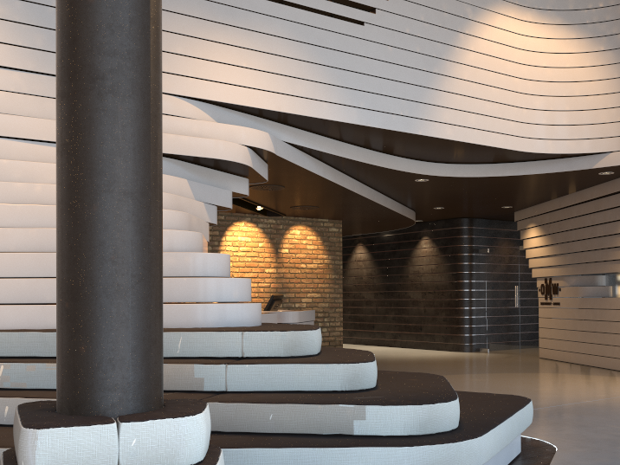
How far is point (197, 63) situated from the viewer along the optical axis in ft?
22.7

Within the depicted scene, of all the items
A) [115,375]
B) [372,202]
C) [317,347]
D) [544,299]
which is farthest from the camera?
[544,299]

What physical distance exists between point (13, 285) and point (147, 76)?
2990 mm

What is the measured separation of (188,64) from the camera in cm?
685

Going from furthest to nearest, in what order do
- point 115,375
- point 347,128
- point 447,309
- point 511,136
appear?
point 447,309 → point 511,136 → point 347,128 → point 115,375

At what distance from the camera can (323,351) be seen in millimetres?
5325

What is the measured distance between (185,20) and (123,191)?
4.56 m

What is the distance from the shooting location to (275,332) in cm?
469

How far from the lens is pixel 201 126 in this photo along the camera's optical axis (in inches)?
271

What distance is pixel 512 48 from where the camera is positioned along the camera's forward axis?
370 inches

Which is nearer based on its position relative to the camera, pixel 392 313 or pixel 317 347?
pixel 317 347

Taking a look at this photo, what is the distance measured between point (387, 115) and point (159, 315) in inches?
227

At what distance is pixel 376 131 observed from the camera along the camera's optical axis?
325 inches

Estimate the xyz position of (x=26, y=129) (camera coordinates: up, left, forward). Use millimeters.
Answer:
(783, 2171, 5972)

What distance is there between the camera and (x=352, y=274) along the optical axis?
1805cm

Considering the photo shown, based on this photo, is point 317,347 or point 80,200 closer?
point 80,200

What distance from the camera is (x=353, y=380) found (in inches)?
174

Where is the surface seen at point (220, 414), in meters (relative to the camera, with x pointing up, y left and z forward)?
(-0.98, 0.49, 4.08)

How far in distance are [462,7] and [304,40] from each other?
93.0 inches

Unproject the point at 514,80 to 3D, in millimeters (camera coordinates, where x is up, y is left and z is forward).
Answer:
(1845, -2492, 9384)

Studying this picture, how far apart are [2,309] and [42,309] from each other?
0.27 meters

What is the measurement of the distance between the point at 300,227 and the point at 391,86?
557 cm
